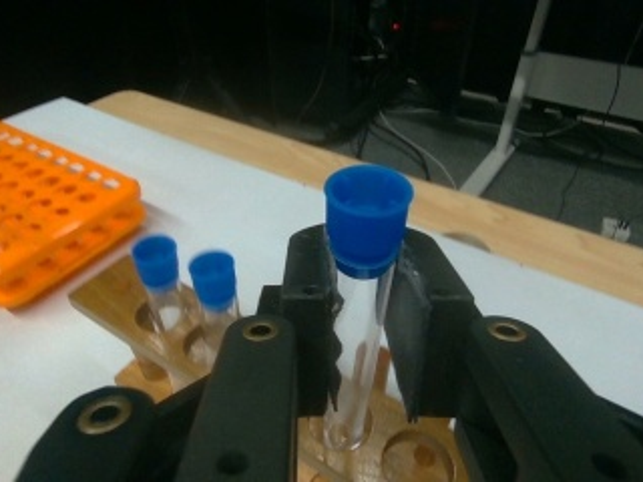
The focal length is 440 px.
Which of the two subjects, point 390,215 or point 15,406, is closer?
point 390,215

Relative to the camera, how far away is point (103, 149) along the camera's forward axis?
1.547 feet

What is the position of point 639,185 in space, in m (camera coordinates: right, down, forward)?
(1.112, -0.193, 1.531)

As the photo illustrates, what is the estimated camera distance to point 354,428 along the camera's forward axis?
0.400ft

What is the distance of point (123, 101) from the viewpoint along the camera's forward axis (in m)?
0.62

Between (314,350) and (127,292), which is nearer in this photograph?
(314,350)

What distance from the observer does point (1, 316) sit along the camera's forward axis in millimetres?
297

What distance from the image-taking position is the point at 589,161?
1.65 meters

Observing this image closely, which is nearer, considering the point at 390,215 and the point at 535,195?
the point at 390,215

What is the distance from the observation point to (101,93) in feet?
4.44

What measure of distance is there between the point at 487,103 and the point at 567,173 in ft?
2.08

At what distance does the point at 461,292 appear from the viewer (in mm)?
73

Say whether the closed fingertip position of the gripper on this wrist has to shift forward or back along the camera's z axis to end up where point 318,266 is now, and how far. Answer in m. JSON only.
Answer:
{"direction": "back", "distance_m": 0.031}

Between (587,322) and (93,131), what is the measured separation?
0.53m

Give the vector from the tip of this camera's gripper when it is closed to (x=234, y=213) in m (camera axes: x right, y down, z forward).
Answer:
(-0.084, -0.030, 0.272)

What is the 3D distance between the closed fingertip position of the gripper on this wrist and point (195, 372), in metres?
0.09

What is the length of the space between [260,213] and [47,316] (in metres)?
0.18

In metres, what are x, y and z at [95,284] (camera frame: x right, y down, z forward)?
(-0.106, 0.020, 0.203)

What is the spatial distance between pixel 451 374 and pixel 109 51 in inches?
61.63

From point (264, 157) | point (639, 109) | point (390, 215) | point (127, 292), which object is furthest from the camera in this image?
point (639, 109)

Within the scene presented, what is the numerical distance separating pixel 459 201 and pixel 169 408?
0.41 metres

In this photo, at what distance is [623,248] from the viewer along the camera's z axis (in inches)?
14.84

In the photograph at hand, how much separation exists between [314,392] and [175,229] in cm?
31.1

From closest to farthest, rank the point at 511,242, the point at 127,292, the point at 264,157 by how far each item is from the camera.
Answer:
1. the point at 127,292
2. the point at 511,242
3. the point at 264,157

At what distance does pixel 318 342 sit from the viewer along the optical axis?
77mm

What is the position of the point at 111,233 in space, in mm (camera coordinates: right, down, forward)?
(-163, -5, 335)

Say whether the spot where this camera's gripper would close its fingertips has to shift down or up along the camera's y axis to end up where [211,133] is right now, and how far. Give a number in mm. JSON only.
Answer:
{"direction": "up", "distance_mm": 140}
